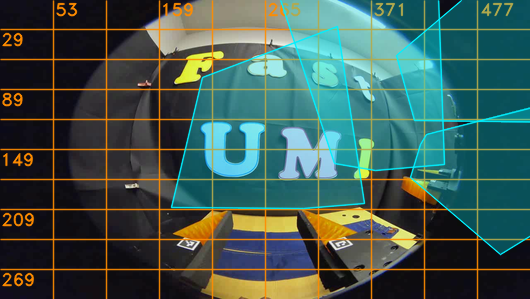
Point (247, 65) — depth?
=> 70.7 centimetres
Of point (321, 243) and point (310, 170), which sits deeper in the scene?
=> point (310, 170)
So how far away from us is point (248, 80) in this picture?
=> 70.4 centimetres
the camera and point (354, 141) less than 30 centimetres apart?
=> nope
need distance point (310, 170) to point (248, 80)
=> 72.1 centimetres
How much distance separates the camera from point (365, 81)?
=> 73.5 centimetres
